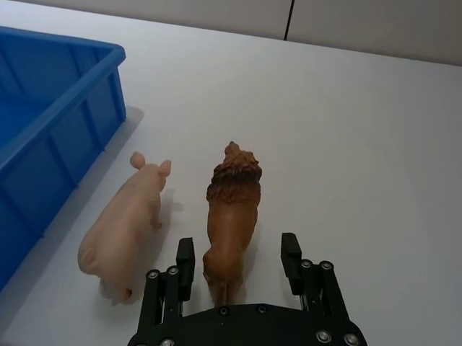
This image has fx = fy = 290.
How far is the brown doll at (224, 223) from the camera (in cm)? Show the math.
True size ≈ 2.6 cm
Opposite edges: (208, 221), (253, 228)
Apparent size = √((253 − 208)² + (228 − 221)²) = 46 px
Depth = focal length × true size ÷ apparent size = 290 × 2.6 ÷ 46 = 16.4 cm
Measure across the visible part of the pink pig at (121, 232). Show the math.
True size ≈ 8.0 cm
Opposite edges: (102, 279), (150, 163)
Apparent size = √((150 − 102)² + (279 − 163)²) = 126 px
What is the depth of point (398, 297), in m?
0.188
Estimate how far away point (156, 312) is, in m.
0.125
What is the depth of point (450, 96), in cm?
38.6
